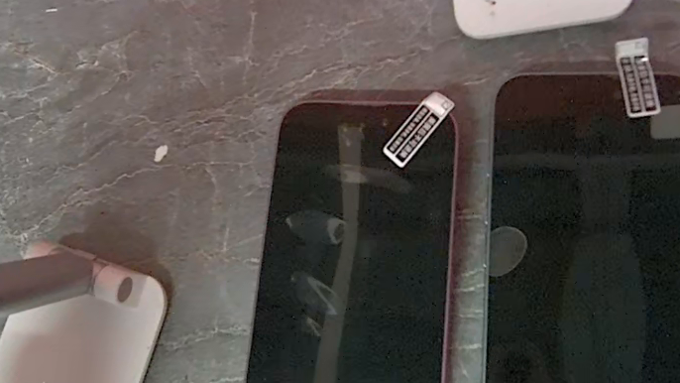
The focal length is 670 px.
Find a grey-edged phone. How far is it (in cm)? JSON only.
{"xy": [605, 366], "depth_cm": 21.5}
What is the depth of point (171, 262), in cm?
27.1
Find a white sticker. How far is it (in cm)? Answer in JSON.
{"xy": [432, 110], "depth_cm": 25.2}
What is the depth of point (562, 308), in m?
0.223
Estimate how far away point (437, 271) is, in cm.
23.6
